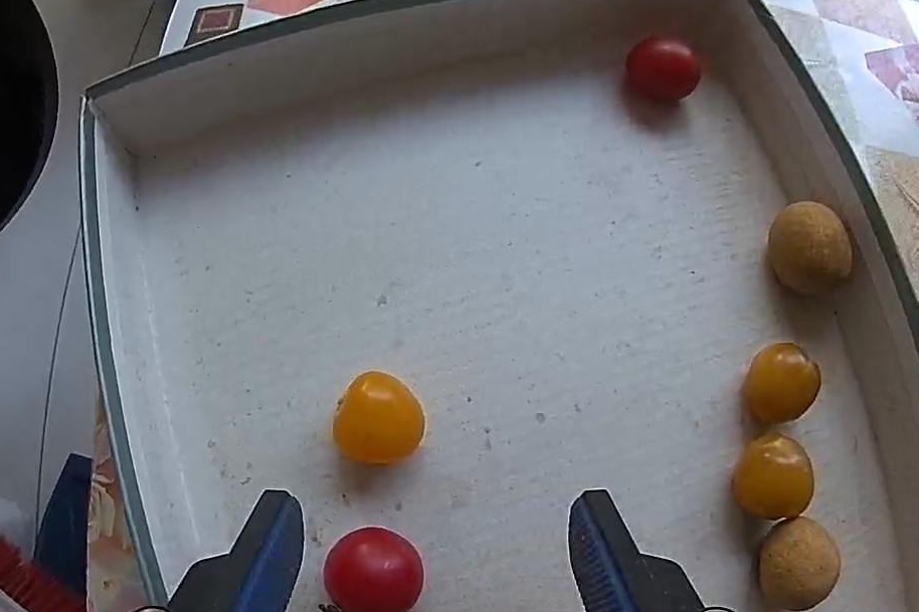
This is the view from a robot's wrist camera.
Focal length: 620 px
Does the yellow-orange tomato at column 376, row 417 measure under 1 cm across?
A. Yes
B. No
B. No
In the displayed image, does the yellow-orange tomato at column 376, row 417 lie down or up relative to the red cherry tomato at column 370, row 571?
A. up
B. down
A. up
